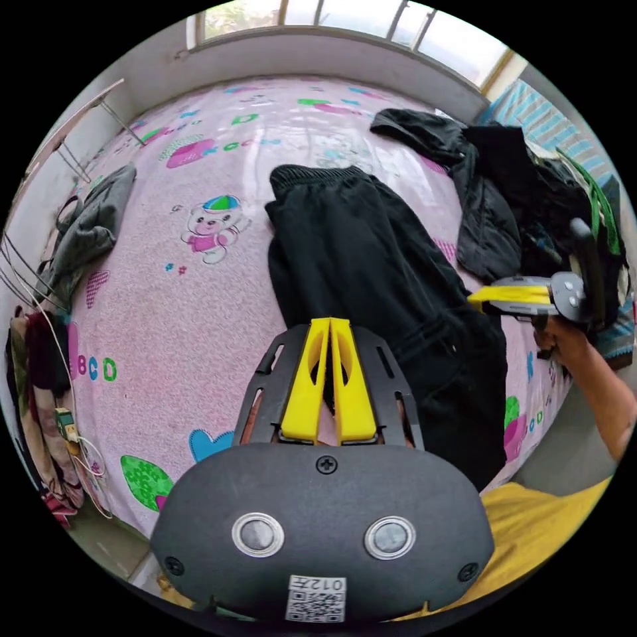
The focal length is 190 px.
Input: Along the camera's depth axis, how much farther is point (265, 172) than point (170, 225)?
Output: around 3.9 cm
Input: What's the range from the camera to point (371, 419)?
Output: around 6.5 cm
Input: Estimate the depth separation of point (459, 229) relative to point (292, 308).
Output: around 7.2 cm
Input: How far is point (295, 297) from point (459, 229)?
Output: around 35.4 cm
